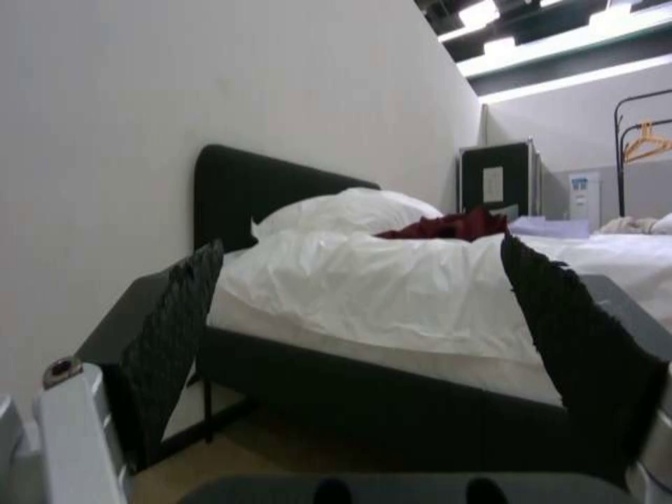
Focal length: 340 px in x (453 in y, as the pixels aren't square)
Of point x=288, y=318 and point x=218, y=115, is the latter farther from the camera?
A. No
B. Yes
B. Yes

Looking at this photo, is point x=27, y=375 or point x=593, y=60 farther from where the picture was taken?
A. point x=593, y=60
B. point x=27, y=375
A. point x=593, y=60

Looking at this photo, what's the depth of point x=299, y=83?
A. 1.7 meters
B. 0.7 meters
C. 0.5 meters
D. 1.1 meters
A. 1.7 meters

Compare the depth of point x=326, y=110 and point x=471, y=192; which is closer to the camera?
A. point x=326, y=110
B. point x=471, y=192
A. point x=326, y=110

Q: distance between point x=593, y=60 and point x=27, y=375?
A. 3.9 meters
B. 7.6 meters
B. 7.6 meters

